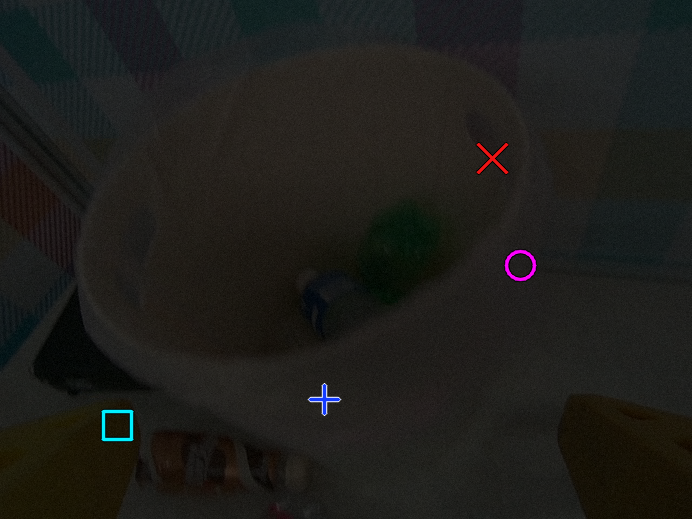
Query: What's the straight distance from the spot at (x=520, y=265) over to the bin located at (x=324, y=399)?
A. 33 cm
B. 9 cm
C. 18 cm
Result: B
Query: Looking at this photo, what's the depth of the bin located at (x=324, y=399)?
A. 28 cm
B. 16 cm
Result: B
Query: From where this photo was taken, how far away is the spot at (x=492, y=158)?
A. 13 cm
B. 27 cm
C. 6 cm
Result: B
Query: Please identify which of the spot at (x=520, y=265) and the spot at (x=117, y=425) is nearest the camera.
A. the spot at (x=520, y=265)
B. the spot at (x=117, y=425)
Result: B
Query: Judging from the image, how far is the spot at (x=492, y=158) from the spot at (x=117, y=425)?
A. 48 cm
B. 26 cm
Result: B
